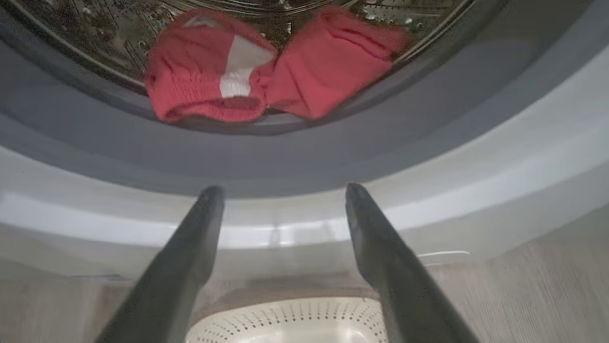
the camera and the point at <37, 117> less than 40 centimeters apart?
Yep.
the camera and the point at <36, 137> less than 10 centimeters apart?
Nope.
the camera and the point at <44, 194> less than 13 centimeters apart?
Nope.
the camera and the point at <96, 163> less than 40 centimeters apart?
Yep.
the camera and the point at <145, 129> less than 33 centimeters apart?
Yep.
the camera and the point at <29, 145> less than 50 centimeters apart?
Yep.
